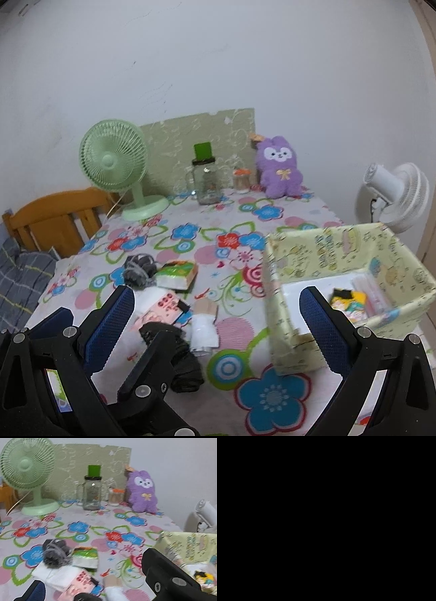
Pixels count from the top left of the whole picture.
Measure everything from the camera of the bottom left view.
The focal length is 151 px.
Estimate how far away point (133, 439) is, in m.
0.60
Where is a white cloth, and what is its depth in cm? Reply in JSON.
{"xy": [52, 575], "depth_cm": 27.6}
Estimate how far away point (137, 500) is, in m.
0.63
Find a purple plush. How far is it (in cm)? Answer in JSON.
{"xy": [141, 491], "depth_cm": 62.2}
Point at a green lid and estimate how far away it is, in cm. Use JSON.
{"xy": [94, 470], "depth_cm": 54.8}
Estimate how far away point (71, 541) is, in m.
0.42
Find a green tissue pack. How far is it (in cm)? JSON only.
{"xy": [86, 558], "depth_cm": 29.4}
